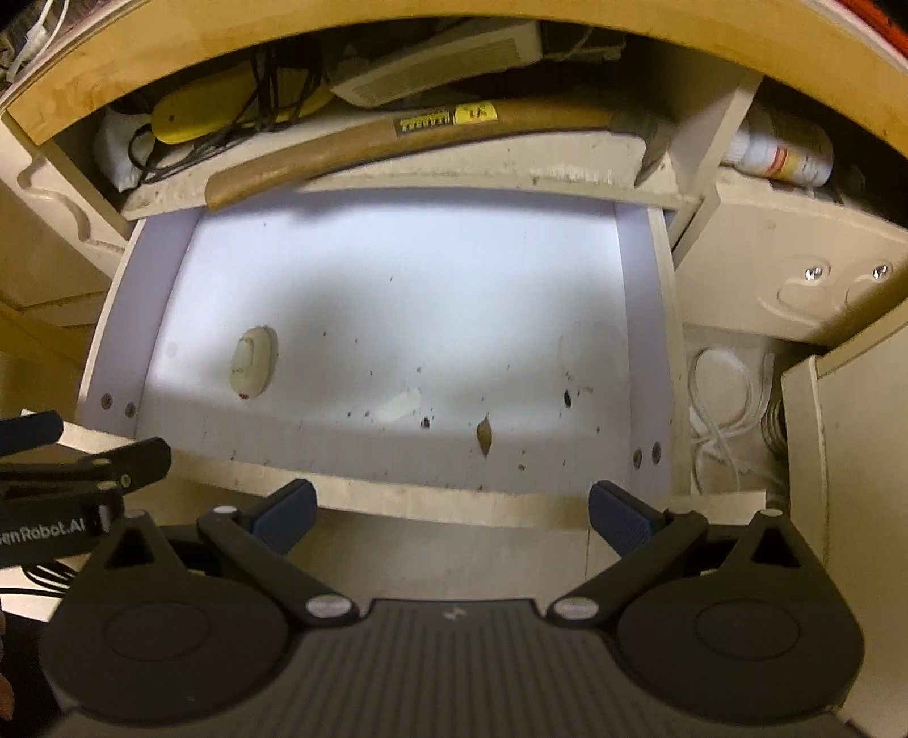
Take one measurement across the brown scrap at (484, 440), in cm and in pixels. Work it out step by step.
Real size ≈ 2.4 cm
Edges: (484, 419), (484, 456)
Size in pixels = 456 - 419 = 37 px
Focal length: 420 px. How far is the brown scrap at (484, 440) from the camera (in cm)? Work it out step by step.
Depth = focal length · real size / size in pixels = 420 · 2.4 / 37 = 27.2 cm
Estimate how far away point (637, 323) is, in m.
0.270
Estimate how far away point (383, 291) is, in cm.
31.3
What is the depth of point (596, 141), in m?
0.241
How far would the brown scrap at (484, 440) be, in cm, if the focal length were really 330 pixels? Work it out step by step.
Depth = focal length · real size / size in pixels = 330 · 2.4 / 37 = 21.4 cm
